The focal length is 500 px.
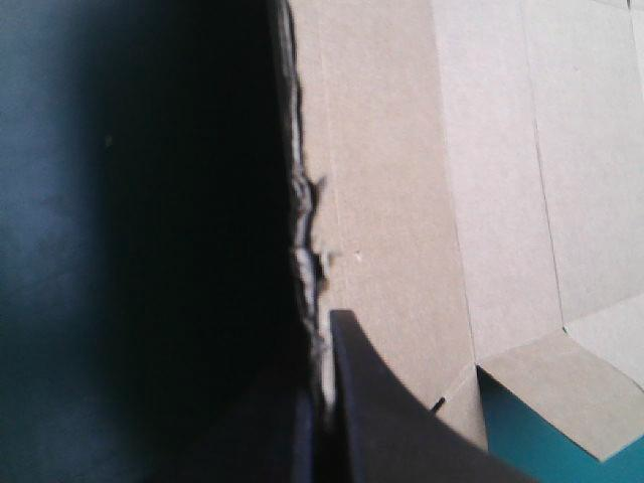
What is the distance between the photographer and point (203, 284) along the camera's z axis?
0.23 metres

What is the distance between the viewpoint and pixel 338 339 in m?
0.10

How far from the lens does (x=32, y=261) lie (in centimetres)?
20.1

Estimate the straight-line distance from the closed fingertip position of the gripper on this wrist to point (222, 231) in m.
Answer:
0.13

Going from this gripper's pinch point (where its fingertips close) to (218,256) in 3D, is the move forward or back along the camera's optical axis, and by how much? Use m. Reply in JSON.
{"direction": "forward", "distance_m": 0.119}

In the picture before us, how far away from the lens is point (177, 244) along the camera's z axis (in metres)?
0.23

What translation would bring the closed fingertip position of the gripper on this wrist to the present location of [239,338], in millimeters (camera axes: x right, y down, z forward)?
(-40, 28, 123)

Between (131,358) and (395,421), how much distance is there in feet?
0.57

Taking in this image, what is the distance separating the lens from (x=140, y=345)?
219 mm

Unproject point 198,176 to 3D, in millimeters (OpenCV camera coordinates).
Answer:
(-57, -19, 237)

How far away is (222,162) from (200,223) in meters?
0.03

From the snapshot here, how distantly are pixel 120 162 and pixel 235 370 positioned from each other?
4.37 inches

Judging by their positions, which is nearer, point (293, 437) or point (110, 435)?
point (293, 437)

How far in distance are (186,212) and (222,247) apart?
0.079ft

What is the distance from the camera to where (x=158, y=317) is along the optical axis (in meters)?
0.22

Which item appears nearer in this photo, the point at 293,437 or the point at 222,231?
the point at 293,437

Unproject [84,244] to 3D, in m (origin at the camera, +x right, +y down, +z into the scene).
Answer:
(-0.098, 0.011, 0.210)

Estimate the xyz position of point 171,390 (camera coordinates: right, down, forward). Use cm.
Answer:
(-6.5, 7.8, 22.4)

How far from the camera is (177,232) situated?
0.23 metres

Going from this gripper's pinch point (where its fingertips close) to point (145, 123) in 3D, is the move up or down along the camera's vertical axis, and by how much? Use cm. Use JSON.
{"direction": "up", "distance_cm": 7.4}

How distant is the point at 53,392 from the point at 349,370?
166 mm

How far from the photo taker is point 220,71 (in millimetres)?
247

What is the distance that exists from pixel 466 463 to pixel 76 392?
0.627 feet

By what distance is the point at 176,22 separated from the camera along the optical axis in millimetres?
237
